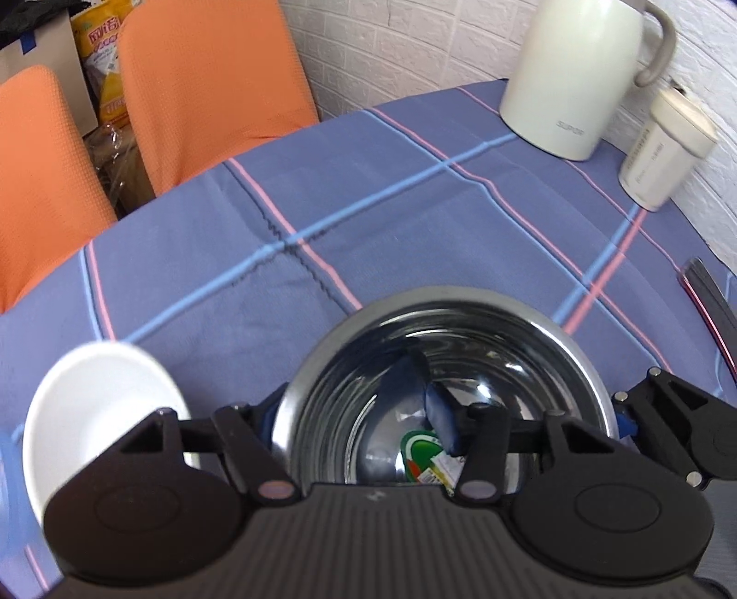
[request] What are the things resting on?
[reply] They are on a table covered with a dark blue cloth with pink and light blue lines.
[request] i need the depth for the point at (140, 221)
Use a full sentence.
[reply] From the lens, the point at (140, 221) is about 22.3 centimeters away.
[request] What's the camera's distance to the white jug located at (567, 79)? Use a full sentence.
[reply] The distance between the lens and the white jug located at (567, 79) is 24.9 centimeters.
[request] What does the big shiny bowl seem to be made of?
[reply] Shiny metal, likely steel
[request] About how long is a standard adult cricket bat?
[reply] Just under one metre
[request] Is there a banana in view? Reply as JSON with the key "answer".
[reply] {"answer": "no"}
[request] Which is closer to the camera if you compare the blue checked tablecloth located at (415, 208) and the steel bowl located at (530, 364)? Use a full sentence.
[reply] Looking at the blue checked tablecloth located at (415, 208) and the steel bowl located at (530, 364), what sits nearer the lens is the steel bowl.
